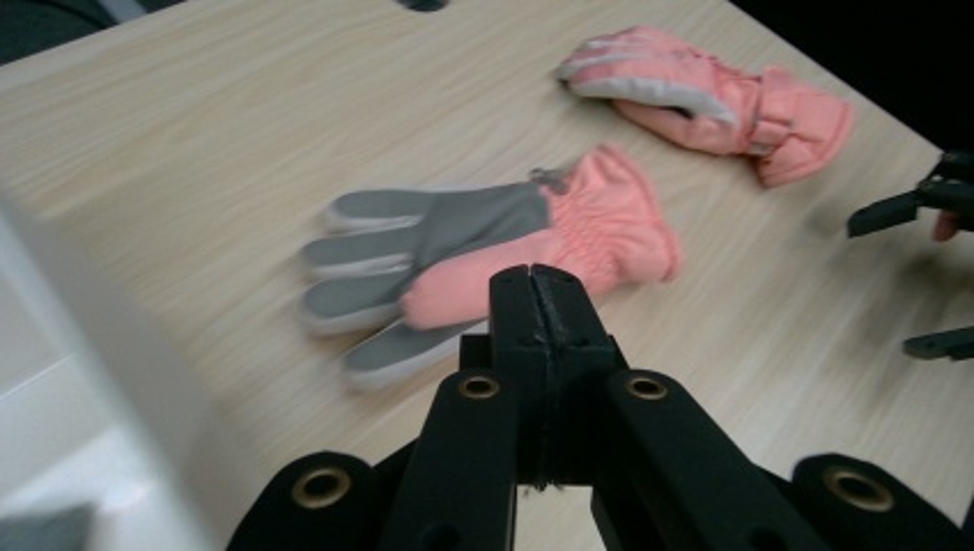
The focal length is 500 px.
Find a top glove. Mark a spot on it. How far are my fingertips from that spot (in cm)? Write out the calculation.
Where the fingertips would meet: at (532, 304), depth ≈ 11.2 cm
Top glove: at (724, 111), depth ≈ 34.8 cm
Ahead = object depth − fingertip depth = 34.8 − 11.2 = 23.6 cm
Right of the fingertips ≈ 15.8 cm
Down from the fingertips ≈ -12.1 cm
Total distance = √(ahead² + right² + down²) = √(23.6² + 15.8² + (-12.1)²) = 30.9 cm
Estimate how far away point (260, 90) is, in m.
0.343
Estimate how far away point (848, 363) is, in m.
0.316
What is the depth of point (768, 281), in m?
0.337
